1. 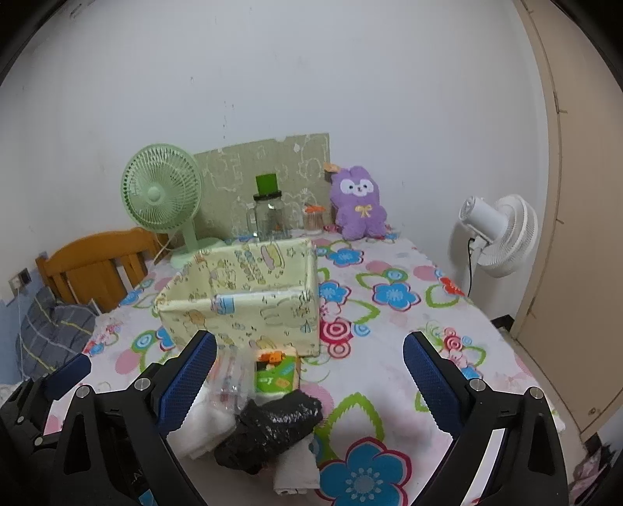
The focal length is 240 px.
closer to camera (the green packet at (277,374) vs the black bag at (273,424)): black bag
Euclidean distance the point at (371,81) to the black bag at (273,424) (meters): 0.807
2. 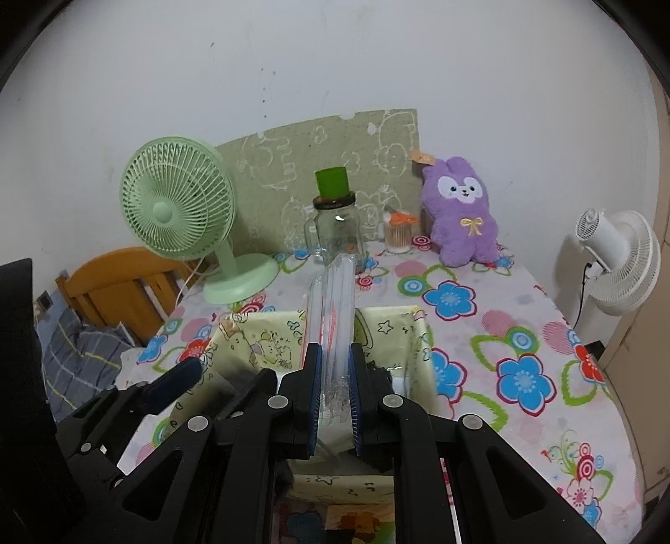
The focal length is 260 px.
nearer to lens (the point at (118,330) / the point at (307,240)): point at (307,240)
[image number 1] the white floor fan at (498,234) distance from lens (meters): 0.573
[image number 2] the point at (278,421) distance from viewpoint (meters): 0.071
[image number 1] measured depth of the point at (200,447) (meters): 0.146
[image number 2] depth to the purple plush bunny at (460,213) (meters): 0.399
